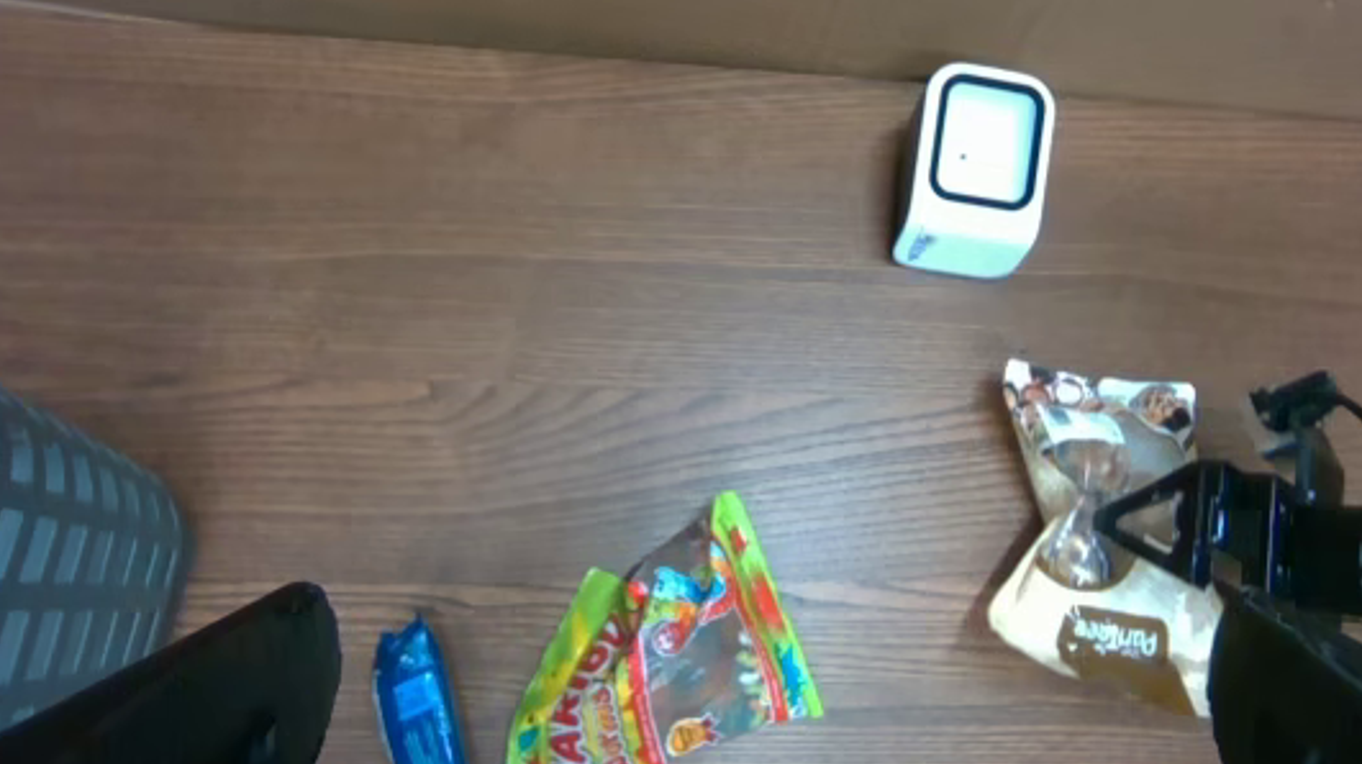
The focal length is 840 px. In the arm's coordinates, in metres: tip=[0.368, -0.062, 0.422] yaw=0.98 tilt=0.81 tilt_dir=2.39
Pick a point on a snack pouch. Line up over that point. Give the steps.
Snack pouch: at (673, 667)
Spot straight below the gripper: (645, 634)
Error right in the picture: about 0.016 m
Error up in the picture: about -0.017 m
Picture right, in the arm's axes = (cos(yaw), sin(yaw)) = (cos(0.98), sin(0.98)) = (0.557, 0.830)
Picture up, in the arm's axes = (-sin(yaw), cos(yaw)) = (-0.830, 0.557)
Move = error right * picture right + error up * picture up = 0.016 * (0.557, 0.830) + (-0.017) * (-0.830, 0.557) = (0.023, 0.004) m
Goal = tip + move = (0.368, -0.062) + (0.023, 0.004) = (0.391, -0.058) m
Length of the move = sqrt(0.023^2 + 0.004^2) = 0.023 m
Lined up before the move (within 0.02 m)? 0.023 >= 0.02, so no
